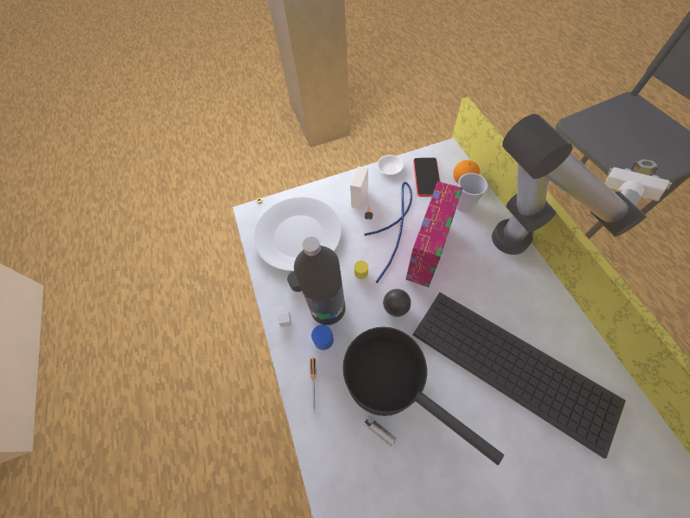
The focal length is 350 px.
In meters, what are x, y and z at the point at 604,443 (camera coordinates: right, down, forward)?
(0.513, 0.364, 0.692)

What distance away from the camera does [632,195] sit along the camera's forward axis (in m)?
0.825

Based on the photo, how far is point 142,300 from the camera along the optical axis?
166.2 cm

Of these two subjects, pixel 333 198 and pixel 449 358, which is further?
pixel 333 198

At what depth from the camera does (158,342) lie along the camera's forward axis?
155.9cm

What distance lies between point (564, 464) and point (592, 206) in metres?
0.524

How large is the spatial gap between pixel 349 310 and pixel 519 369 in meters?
0.402

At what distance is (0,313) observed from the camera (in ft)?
4.712

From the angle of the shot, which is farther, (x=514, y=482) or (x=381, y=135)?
(x=381, y=135)

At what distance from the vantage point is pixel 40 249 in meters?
1.834

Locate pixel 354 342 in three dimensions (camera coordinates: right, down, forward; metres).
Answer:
(0.021, 0.178, 0.747)

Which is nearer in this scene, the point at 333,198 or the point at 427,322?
the point at 427,322

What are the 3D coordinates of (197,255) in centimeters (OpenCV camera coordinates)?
(-74.2, -2.0, 176.6)

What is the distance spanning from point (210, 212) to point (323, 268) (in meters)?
1.458

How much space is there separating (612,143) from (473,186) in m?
0.840

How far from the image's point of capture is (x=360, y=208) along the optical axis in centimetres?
101.0

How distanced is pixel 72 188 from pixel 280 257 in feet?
5.969

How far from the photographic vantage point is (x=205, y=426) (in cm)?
138.2

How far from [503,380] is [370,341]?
0.298 m

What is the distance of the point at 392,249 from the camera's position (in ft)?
3.108

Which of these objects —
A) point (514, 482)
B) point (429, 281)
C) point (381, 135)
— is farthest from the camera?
point (381, 135)

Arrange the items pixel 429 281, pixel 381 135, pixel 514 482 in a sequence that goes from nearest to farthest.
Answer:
1. pixel 514 482
2. pixel 429 281
3. pixel 381 135

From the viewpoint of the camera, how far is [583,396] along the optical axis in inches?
28.93
